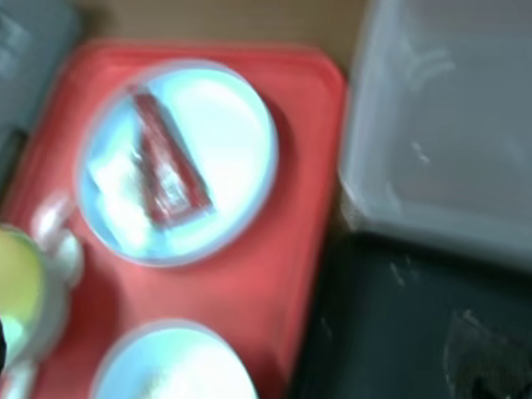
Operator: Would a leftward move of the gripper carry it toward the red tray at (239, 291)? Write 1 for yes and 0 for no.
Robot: 0
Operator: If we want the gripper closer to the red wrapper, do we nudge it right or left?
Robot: left
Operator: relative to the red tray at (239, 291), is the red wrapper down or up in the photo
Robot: up
